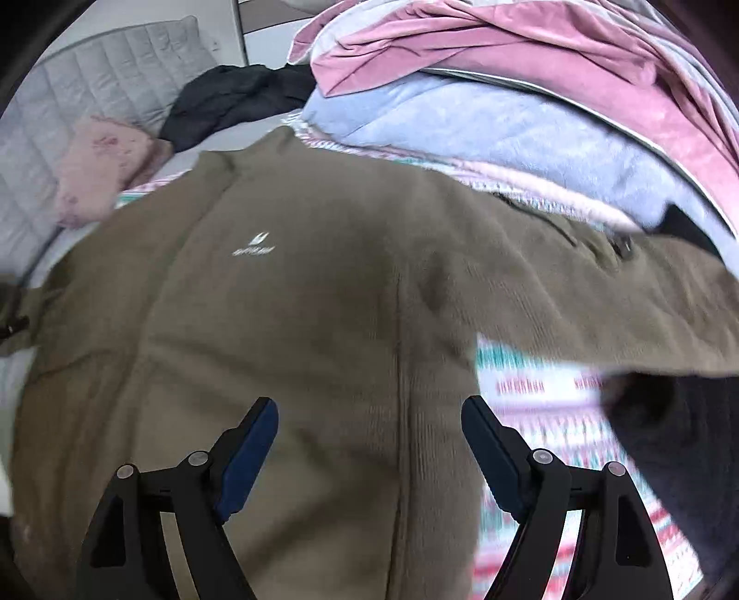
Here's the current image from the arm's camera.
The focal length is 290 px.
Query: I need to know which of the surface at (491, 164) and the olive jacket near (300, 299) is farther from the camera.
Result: the surface at (491, 164)
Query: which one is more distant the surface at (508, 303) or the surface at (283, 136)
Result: the surface at (283, 136)
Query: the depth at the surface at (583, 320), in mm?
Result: 165 millimeters
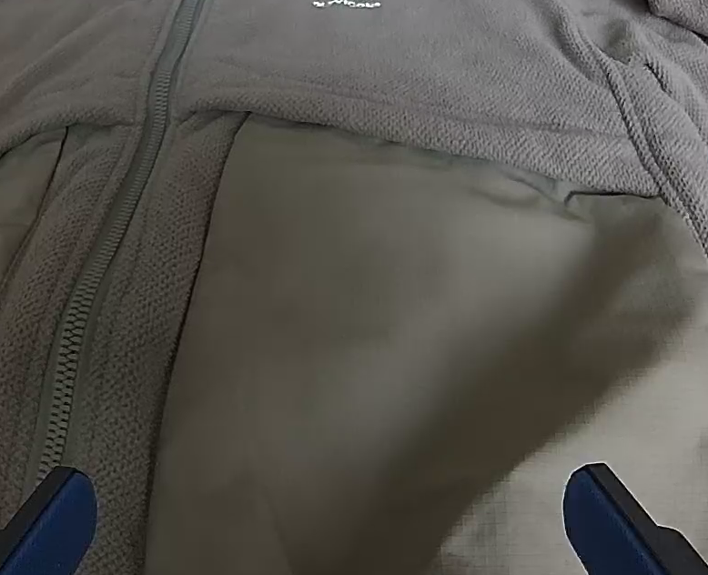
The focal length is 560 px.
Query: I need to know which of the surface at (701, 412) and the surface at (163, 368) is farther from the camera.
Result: the surface at (163, 368)
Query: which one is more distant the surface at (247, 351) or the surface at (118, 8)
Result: the surface at (118, 8)
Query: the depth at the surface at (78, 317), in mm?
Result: 201 millimeters
